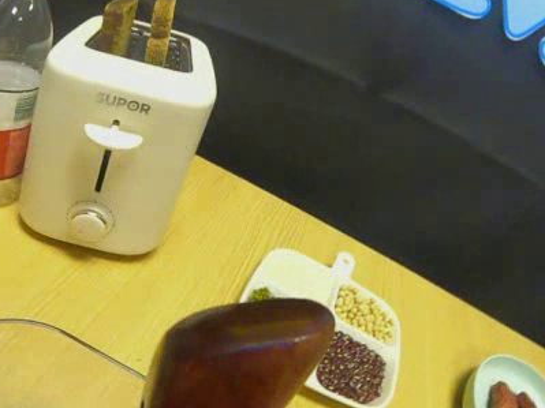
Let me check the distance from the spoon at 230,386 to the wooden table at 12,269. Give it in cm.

~26.0 cm.

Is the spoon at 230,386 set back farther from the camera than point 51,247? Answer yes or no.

No.

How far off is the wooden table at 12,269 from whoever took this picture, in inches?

~10.4 in.

